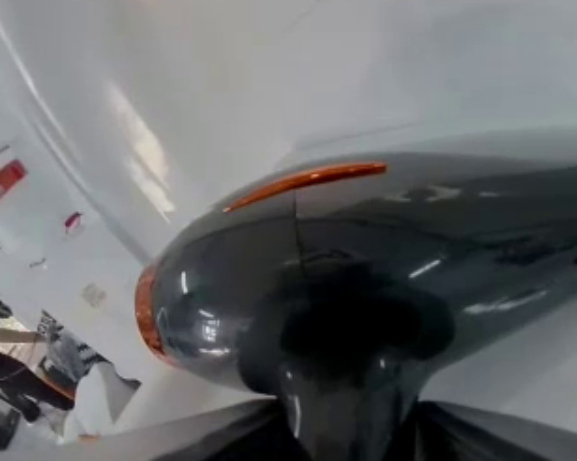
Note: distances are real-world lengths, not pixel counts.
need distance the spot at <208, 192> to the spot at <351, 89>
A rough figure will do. Roughly 28 cm.
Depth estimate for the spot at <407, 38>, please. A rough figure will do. Roughly 16 cm.
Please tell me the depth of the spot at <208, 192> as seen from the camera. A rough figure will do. Roughly 42 cm.
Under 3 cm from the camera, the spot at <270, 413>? Nope.
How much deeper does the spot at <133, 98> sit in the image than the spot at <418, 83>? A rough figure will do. Roughly 20 cm.
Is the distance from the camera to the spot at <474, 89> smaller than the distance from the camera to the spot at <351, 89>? Yep.
